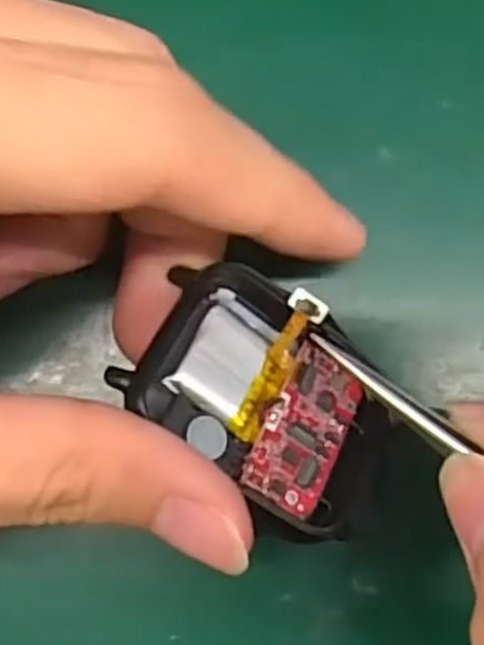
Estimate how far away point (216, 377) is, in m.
0.132
